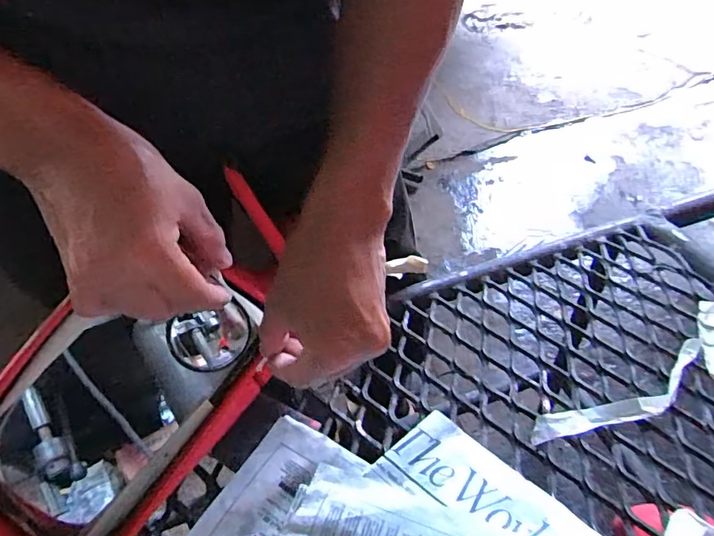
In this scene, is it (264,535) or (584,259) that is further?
(584,259)

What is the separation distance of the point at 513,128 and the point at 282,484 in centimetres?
162.5

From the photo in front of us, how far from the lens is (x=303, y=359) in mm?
283

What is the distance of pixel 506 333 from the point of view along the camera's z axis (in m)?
0.436

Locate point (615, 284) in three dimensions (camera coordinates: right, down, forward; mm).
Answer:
(249, 15, 461)

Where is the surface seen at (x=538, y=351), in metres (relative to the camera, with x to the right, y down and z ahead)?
(0.157, 0.072, 0.418)

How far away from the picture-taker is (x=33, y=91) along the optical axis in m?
0.245

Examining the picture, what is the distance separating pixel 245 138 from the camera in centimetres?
33.0

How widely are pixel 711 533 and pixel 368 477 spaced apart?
224mm

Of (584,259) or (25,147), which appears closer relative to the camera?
(25,147)

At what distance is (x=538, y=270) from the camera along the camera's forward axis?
1.583 ft

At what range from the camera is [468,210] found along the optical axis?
137.5 cm

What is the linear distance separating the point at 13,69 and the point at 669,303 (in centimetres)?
49.3

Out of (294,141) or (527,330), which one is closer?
(294,141)

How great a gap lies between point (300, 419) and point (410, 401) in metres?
0.086

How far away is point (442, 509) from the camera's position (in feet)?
1.062

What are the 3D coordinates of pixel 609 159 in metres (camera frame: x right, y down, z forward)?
(0.782, -0.334, 1.479)

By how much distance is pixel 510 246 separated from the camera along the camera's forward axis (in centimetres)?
124.8

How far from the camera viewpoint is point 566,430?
36.4 cm

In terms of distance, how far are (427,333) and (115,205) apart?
277mm

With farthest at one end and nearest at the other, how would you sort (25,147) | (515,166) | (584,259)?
(515,166)
(584,259)
(25,147)

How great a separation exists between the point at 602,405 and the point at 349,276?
0.237 metres

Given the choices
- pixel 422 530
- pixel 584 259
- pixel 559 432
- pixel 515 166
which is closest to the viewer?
pixel 422 530
